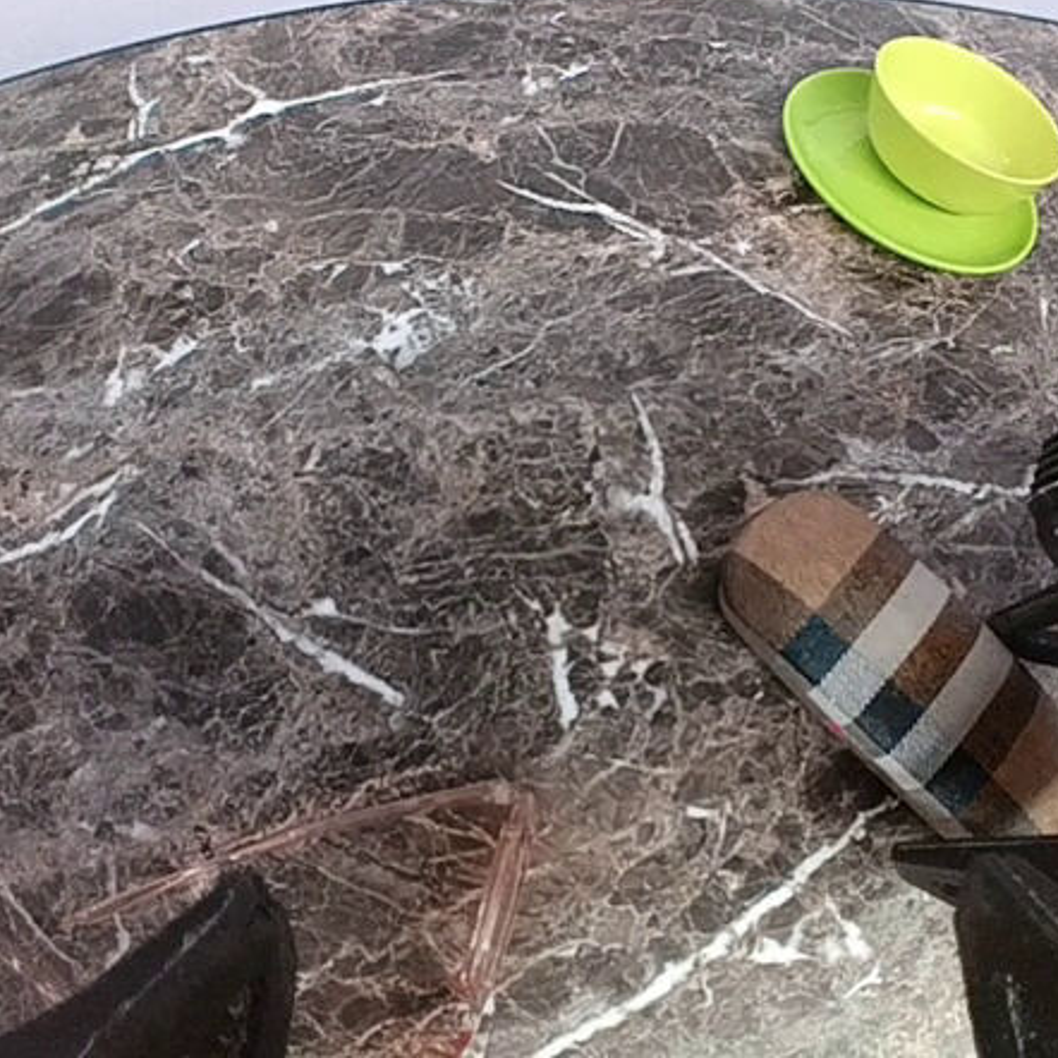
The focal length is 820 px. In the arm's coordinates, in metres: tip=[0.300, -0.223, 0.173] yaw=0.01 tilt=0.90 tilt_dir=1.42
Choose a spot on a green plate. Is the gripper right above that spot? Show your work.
Green plate: pixel (829, 147)
Spot straight below the gripper: (526, 889)
Gap right in the picture ≈ 0.142 m
Gap up in the picture ≈ 0.336 m
Picture right, in the arm's axes = (cos(yaw), sin(yaw)) = (cos(0.01), sin(0.01)) = (1.000, 0.010)
Picture up, in the arm's axes = (-sin(yaw), cos(yaw)) = (-0.010, 1.000)
Move = gap right · picture right + gap up · picture up = 0.142 · (1.000, 0.010) + 0.336 · (-0.010, 1.000) = (0.139, 0.337) m
Goal = tip + move = (0.300, -0.223) + (0.139, 0.337) = (0.439, 0.114) m
Length of the move = √(0.139² + 0.337²) = 0.365 m
Lined up (within 0.02 m)? 0.365 ≥ 0.02, so no
